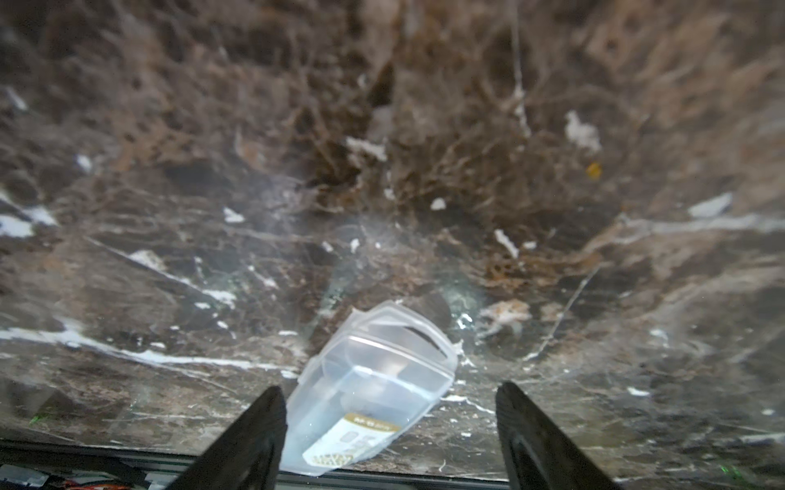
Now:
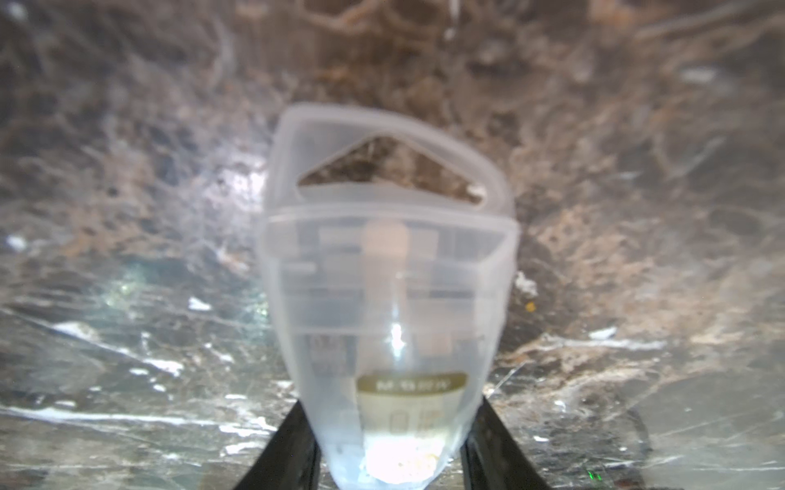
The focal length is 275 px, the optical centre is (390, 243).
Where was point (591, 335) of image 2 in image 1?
[692, 210]
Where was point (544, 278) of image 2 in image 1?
[607, 118]
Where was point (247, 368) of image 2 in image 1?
[291, 295]
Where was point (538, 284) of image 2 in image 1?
[600, 131]
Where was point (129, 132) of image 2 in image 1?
[132, 1]
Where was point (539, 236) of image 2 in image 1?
[590, 44]
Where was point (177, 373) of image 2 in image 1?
[232, 305]
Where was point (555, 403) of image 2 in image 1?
[650, 333]
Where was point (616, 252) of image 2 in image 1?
[712, 53]
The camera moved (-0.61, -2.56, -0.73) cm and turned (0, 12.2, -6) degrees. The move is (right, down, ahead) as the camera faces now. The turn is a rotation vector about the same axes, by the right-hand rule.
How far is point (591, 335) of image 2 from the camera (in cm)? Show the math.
In image 1: (692, 210)
Lens distortion: small
Corrected for the turn = (692, 210) rotated by (0, -12.2, 6) degrees = (587, 239)
Disparity in y = 239 − 335 = -96 px
Pixels from centre = 239 − 243 = -4 px
Depth = (focal length × move down − pixels from centre × move ahead) ÷ disparity = (275 × (-2.56) − (-4) × (-0.73)) ÷ (-96) = (-704 − 2.92) ÷ (-96) = -706.92 ÷ (-96) = 7.4 cm
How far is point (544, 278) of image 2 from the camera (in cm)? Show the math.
In image 1: (607, 118)
Lens distortion: small
Corrected for the turn = (607, 118) rotated by (0, -12.2, 6) degrees = (534, 152)
Disparity in y = 152 − 278 = -126 px
Pixels from centre = 152 − 243 = -91 px
Depth = (focal length × move down − pixels from centre × move ahead) ÷ disparity = (275 × (-2.56) − (-91) × (-0.73)) ÷ (-126) = (-704 − 66.43) ÷ (-126) = -770.43 ÷ (-126) = 6.1 cm
